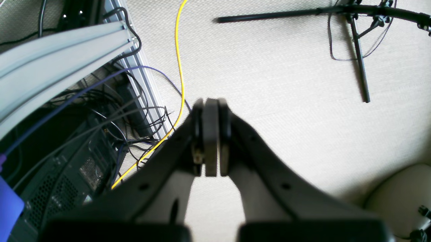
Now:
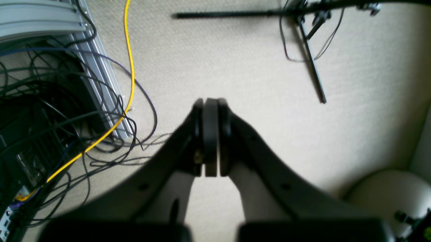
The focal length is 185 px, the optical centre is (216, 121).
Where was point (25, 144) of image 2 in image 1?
[87, 156]
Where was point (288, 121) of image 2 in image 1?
[325, 120]
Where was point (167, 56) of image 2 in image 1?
[206, 61]
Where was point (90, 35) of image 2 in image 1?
[136, 48]
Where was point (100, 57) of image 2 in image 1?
[144, 67]
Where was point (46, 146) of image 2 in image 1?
[102, 153]
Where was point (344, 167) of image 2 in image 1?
[377, 163]
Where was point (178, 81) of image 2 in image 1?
[216, 84]
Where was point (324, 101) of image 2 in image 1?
[367, 100]
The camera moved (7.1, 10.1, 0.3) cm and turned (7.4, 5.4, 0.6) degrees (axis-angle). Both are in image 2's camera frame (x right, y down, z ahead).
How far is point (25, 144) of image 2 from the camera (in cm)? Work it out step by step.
Match in image 1: (87, 156)
Lens distortion: small
Corrected for the turn = (87, 156) rotated by (-7.4, -5.4, -0.6) degrees = (54, 187)
Disparity in y = 187 - 144 = 43 px
Pixels from centre = 187 - 121 = 66 px
Depth = (focal length * move down - pixels from centre * move ahead) / disparity = (185 * 10.1 - 66 * 0.3) / 43 = (1868.5 - 19.8) / 43 = 1848.7 / 43 = 43.0 cm
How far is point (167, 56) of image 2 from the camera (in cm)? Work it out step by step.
Match in image 1: (206, 61)
Lens distortion: small
Corrected for the turn = (206, 61) rotated by (-7.4, -5.4, -0.6) degrees = (188, 86)
Disparity in y = 86 - 56 = 30 px
Pixels from centre = 86 - 121 = -35 px
Depth = (focal length * move down - pixels from centre * move ahead) / disparity = (185 * 10.1 - (-35) * 0.3) / 30 = (1868.5 - (-10.5)) / 30 = 1879 / 30 = 62.6 cm
